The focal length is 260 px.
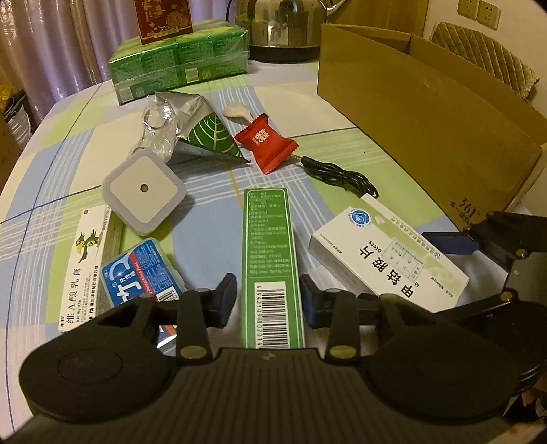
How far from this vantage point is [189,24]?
1.225ft

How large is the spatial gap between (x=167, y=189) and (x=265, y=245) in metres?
0.120

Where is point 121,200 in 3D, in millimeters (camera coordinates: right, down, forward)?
(-124, -15, 189)

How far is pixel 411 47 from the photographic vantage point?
35.1 cm

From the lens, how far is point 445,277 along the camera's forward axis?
157mm

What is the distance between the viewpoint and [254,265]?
0.138 meters

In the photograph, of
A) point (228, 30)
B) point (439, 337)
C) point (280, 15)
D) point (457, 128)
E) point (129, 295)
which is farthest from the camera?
point (280, 15)

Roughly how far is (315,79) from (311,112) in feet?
0.472

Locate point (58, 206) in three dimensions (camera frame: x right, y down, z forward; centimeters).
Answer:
(-26.7, -1.4, 24.2)

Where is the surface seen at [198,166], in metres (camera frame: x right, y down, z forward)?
(-0.079, -0.059, 0.277)

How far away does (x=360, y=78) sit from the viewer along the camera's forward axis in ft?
0.914

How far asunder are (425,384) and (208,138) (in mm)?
267

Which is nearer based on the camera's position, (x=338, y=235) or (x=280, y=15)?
(x=338, y=235)

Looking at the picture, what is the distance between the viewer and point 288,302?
4.85 inches

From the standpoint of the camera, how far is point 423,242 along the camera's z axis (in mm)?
177

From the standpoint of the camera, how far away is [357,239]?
18.3cm

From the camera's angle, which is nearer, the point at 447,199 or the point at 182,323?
the point at 182,323

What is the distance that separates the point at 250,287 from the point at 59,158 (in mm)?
402

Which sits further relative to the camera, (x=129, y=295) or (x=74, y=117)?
(x=74, y=117)

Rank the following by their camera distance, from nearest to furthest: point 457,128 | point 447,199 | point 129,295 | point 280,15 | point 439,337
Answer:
point 439,337 < point 129,295 < point 457,128 < point 447,199 < point 280,15

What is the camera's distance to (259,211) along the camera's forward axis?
0.536 ft

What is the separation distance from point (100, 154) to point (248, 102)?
0.783 feet

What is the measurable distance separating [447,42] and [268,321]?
0.969 m
